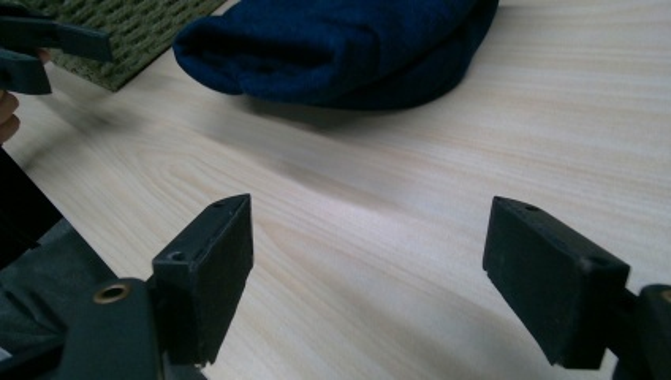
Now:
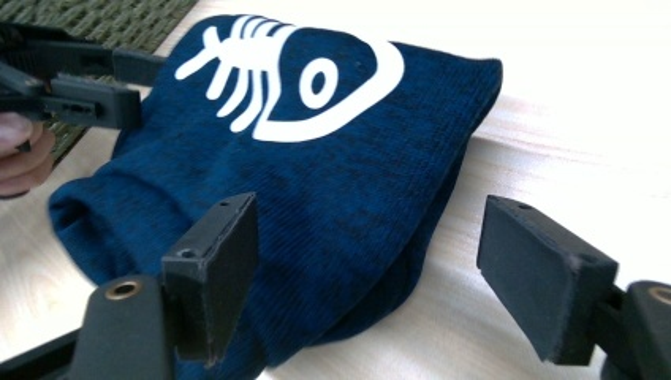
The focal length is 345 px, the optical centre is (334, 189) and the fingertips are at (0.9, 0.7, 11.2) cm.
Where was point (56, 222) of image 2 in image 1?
[179, 53]
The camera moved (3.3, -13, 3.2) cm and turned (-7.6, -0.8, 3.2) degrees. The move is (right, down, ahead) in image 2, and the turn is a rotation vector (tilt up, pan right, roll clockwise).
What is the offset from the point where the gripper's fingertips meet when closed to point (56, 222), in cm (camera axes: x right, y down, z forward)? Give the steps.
In image 1: (179, 53)
Lens distortion: small
With the camera's turn undone = (179, 53) rotated by (7.6, 0.8, -3.2) degrees = (166, 8)
Disparity in y = 8 - 222 = -214 px
Pixels from centre = 8 - 189 = -181 px
Depth = (focal length * move down - pixels from centre * move ahead) / disparity = (345 * (-13) - (-181) * 3.2) / (-214) = (-4485 - (-579.2)) / (-214) = -3905.8 / (-214) = 18.3 cm
Right of the camera: about -15.0 cm
Down from the camera: about 1.7 cm
From the fingertips = (right, down, depth) - fingertips = (-15.0, 1.7, 18.3) - (0.9, 0.7, 11.2) = (-15.9, 1.0, 7.1) cm
Would closing now pinch that exact spot? no
